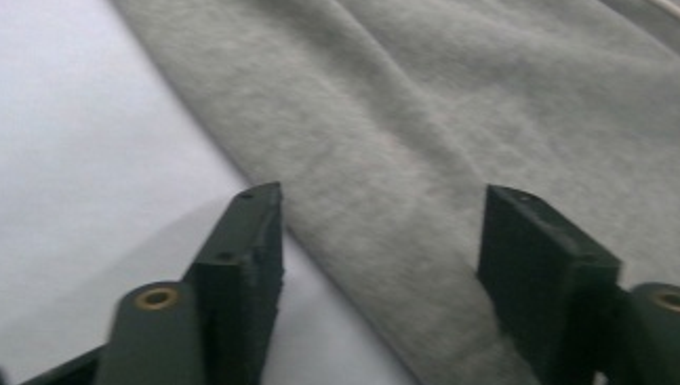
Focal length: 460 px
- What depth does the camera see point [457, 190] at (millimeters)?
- Around 120 mm
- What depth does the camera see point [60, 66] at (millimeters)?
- Around 124 mm
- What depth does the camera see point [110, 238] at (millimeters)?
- Around 103 mm
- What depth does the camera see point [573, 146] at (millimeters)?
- Around 154 mm
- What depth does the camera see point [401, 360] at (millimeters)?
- Around 89 mm
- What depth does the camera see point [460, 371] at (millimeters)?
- Around 89 mm
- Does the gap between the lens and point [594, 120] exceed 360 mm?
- No
